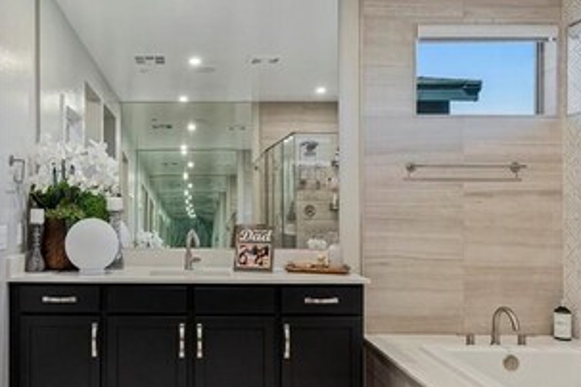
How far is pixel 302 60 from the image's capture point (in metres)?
4.01

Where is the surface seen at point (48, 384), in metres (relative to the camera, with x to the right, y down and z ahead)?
(-1.21, 0.96, 3.22)

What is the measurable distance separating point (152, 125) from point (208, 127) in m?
0.34

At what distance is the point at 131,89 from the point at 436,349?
2266 millimetres

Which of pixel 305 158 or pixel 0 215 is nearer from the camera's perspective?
pixel 0 215

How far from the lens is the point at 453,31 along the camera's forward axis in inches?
159

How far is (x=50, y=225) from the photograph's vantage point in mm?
3448

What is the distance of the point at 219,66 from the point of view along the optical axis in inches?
158

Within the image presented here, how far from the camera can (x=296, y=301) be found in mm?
3444

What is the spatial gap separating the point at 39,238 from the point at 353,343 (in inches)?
68.8

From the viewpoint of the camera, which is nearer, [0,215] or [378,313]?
[0,215]

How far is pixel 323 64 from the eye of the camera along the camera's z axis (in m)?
4.00

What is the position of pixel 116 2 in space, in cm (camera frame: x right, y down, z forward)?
(-103, -112, 382)

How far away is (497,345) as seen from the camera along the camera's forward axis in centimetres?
376

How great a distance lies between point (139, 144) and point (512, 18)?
2.29 metres

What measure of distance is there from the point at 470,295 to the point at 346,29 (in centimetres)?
170

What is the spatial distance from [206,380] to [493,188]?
199 cm

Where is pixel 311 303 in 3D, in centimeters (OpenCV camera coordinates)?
(10, 56, 346)

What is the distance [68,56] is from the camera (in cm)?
391

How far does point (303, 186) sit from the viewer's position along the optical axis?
396 centimetres

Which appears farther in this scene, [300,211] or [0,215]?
[300,211]
